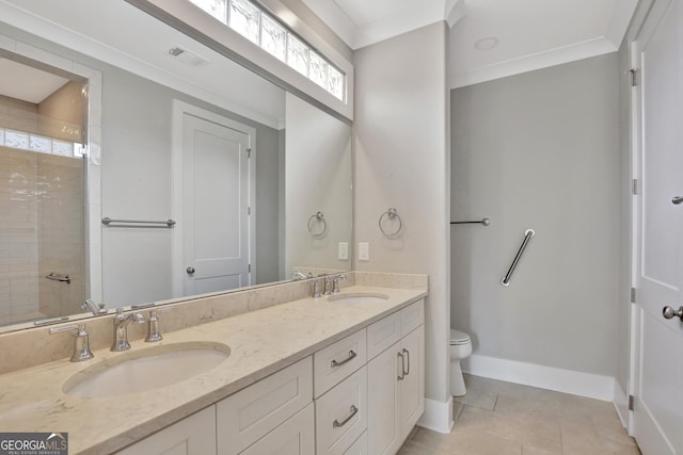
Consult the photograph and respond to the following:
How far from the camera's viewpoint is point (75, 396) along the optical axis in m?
0.76

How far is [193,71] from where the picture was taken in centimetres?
136

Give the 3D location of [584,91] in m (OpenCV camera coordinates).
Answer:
(1.79, -1.01, 2.41)

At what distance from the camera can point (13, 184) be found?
2.91ft

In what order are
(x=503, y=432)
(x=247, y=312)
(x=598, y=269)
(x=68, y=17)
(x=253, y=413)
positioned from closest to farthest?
1. (x=253, y=413)
2. (x=68, y=17)
3. (x=247, y=312)
4. (x=503, y=432)
5. (x=598, y=269)

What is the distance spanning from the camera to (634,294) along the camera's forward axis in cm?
186

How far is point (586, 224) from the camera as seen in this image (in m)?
2.39

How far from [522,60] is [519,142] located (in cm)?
63

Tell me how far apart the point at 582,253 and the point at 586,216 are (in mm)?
268

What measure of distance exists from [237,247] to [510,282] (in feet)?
7.13

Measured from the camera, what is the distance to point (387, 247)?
85.1 inches

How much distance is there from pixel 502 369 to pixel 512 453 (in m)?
0.97

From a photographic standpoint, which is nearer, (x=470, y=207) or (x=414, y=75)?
(x=414, y=75)

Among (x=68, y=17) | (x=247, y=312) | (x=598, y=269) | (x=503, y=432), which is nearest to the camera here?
(x=68, y=17)

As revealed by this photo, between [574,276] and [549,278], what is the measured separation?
0.54ft

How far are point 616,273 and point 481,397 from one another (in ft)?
4.26

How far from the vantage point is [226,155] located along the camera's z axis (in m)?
1.50

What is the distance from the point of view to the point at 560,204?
2473mm

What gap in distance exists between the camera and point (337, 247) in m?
2.19

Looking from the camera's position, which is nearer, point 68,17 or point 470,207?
point 68,17

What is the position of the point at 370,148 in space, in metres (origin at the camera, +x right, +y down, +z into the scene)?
(0.20, -0.54, 2.23)

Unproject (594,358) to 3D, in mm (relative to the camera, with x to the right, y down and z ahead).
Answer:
(1835, 950, 2363)
